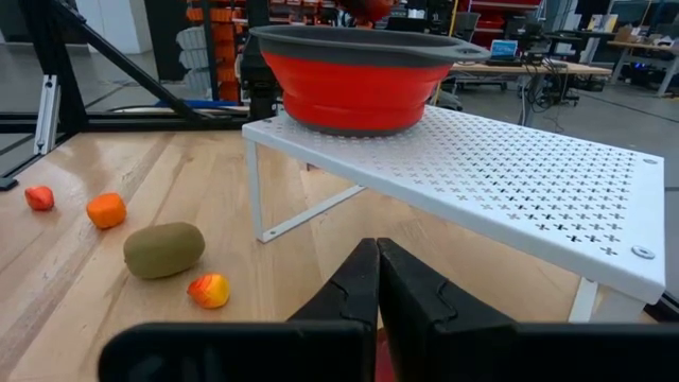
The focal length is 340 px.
Along the camera's viewing axis, the spot at pixel (260, 150) is 63cm out.
The range from the camera to the spot at pixel (158, 144) is 63cm.
Comparing how far the spot at pixel (480, 270) and the spot at pixel (215, 40) are from the camera, the farther is the spot at pixel (215, 40).
The distance from the camera to the spot at pixel (349, 32) comes out to 40cm.
The spot at pixel (136, 203) has a depth from the camera of 45cm.
Along the camera's viewing axis, the spot at pixel (267, 219) is 43cm out.
